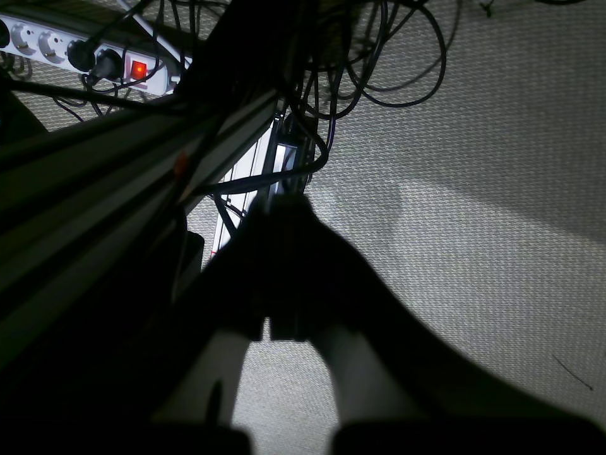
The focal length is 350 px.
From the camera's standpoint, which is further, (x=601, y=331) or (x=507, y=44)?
(x=601, y=331)

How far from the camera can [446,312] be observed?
2.437 ft

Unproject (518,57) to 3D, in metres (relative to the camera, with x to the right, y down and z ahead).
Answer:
(0.301, -0.237, 0.498)

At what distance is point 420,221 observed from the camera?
644 mm

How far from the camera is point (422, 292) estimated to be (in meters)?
0.724

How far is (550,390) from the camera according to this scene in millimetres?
819

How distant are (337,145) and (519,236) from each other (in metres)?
0.364

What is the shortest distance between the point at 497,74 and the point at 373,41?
185mm

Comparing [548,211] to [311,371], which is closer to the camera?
[548,211]

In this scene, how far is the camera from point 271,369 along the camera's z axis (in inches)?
34.03

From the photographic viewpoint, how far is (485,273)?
2.242 feet

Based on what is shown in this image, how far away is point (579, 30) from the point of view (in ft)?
1.555

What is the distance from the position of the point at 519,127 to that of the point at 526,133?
1.5 cm

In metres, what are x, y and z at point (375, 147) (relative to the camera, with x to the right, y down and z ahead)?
(0.121, -0.133, 0.587)

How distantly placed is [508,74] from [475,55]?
0.056 metres

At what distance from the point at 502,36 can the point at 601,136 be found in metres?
0.219

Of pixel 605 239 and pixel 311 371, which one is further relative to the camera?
pixel 311 371

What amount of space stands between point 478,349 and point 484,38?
62.1cm

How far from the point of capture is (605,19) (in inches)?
18.26

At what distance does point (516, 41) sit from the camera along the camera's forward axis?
19.25 inches

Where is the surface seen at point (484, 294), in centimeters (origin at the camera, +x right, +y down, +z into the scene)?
(36.0, 13.3, 70.8)
